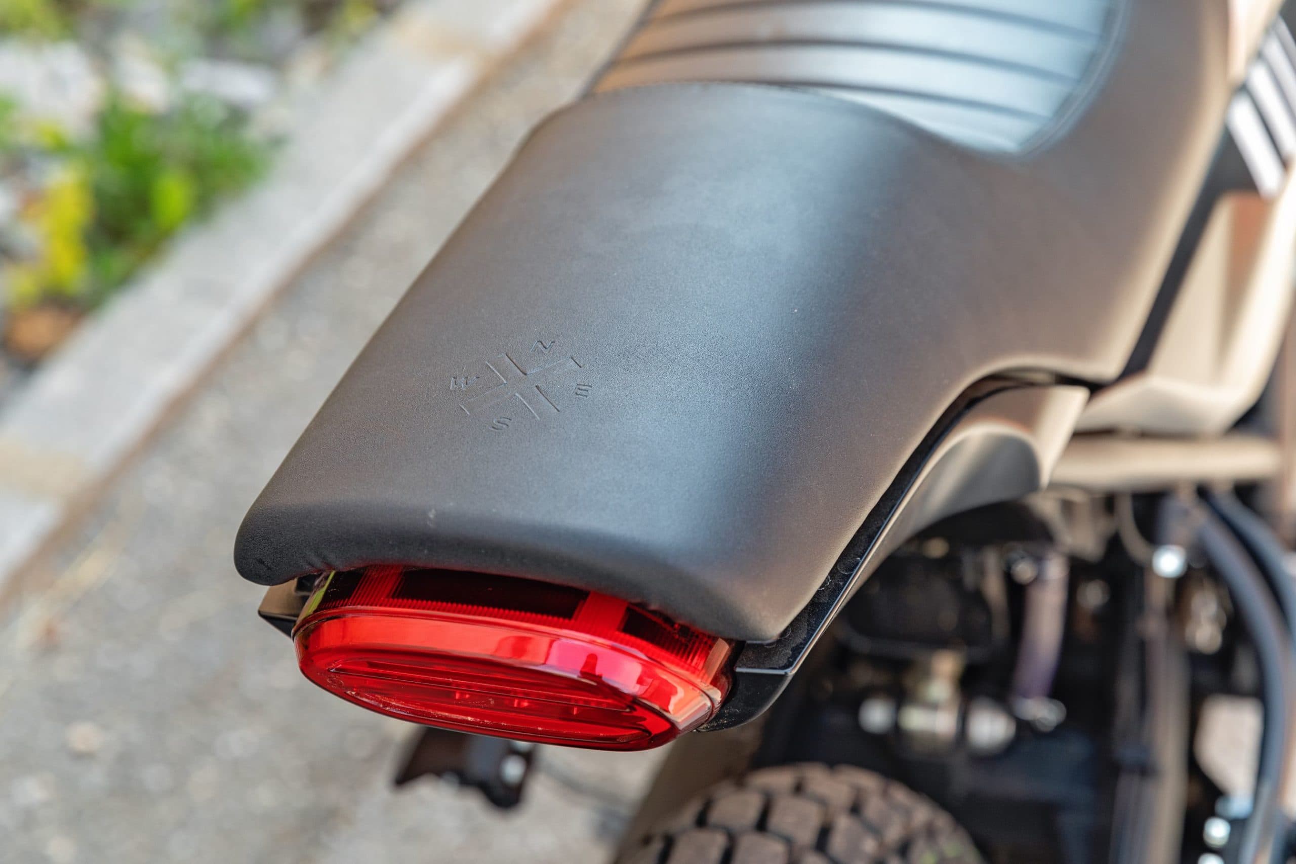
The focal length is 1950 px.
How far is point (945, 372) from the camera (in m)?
0.714
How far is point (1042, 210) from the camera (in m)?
0.792
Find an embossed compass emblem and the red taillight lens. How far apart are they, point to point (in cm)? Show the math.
Embossed compass emblem: at (522, 385), depth ≈ 66.0 cm
Red taillight lens: at (507, 656), depth ≈ 64.2 cm
Gap across the image ≈ 9.0 cm
Depth gap = 66.0 − 64.2 = 1.8 cm
Total distance = √(gap across the image² + depth gap²) = √(9.0² + 1.8²) = 9.2 cm
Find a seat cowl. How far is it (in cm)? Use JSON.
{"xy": [695, 357], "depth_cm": 66.2}
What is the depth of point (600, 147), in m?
0.778
